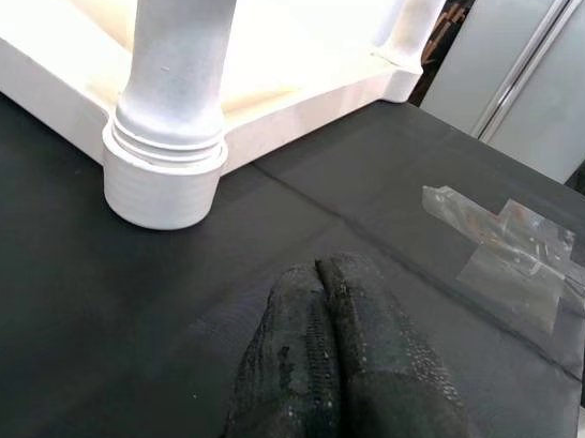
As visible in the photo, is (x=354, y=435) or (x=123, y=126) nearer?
(x=354, y=435)

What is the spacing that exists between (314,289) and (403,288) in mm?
187

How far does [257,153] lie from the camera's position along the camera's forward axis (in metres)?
0.298

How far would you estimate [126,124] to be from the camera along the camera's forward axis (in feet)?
0.581

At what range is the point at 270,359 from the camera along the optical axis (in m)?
0.063

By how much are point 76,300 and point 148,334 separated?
0.102ft

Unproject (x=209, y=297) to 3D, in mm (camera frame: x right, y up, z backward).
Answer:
(-36, -34, -189)

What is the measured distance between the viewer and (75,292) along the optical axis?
0.168 metres

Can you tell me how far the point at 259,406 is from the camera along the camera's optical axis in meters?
0.059

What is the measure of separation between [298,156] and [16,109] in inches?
7.09

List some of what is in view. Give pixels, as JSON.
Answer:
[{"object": "clear plastic bag", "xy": [509, 252]}]

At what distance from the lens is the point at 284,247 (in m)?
0.239

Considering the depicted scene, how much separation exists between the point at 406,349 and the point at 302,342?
0.015 metres

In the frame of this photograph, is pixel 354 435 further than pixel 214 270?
No

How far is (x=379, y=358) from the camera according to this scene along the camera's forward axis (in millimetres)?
61

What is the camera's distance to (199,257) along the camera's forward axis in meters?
0.206

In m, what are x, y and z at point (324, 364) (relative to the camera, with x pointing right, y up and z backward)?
(0.005, -0.021, -0.062)

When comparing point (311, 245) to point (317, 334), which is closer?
point (317, 334)
